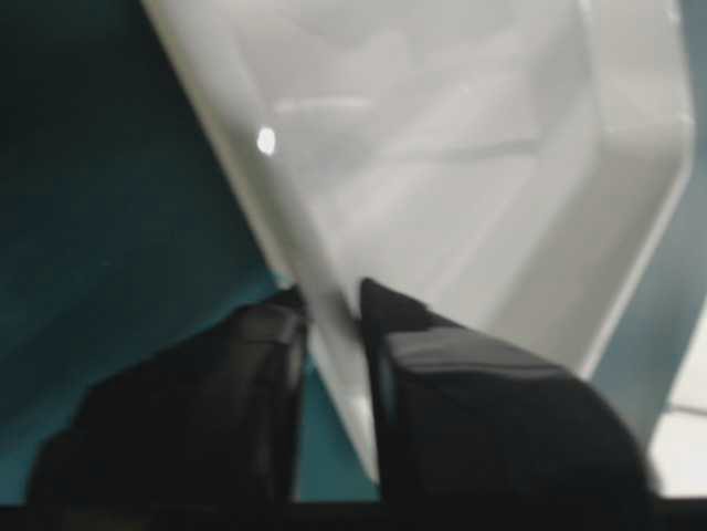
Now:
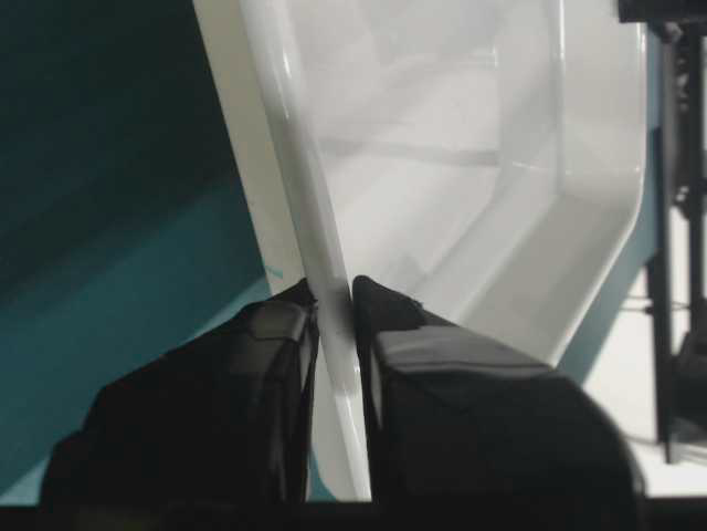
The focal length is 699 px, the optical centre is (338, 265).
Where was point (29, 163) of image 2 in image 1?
[127, 152]
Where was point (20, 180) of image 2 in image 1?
[119, 171]
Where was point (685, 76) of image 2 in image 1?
out of view
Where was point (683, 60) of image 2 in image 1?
out of view
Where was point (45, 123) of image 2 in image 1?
[141, 108]
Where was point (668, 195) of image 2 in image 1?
out of view
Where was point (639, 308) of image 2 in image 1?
out of view
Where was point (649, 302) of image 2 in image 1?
out of view
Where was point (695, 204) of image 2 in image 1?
out of view
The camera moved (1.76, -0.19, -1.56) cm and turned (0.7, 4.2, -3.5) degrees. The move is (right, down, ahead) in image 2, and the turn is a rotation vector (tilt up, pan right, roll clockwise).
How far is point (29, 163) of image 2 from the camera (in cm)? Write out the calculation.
Same point in image 1: (127, 152)
Lens distortion: small
Without the rotation = (127, 152) rotated by (-0.7, -4.2, 3.5) degrees = (78, 143)
Shift in x = 78 - 29 = 49 px
Pixels from centre = 78 - 338 = -260 px
Depth = (focal length × move right - pixels from centre × move ahead) / shift = (699 × 1.76 - (-260) × (-1.56)) / 49 = (1230.24 - 405.6) / 49 = 824.64 / 49 = 16.8 cm
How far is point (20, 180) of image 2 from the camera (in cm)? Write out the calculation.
Same point in image 1: (119, 171)
Lens distortion: small
Without the rotation = (119, 171) rotated by (-0.7, -4.2, 3.5) degrees = (68, 162)
Shift in x = 68 - 20 = 48 px
Pixels from centre = 68 - 338 = -270 px
Depth = (focal length × move right - pixels from centre × move ahead) / shift = (699 × 1.76 - (-270) × (-1.56)) / 48 = (1230.24 - 421.2) / 48 = 809.04 / 48 = 16.9 cm
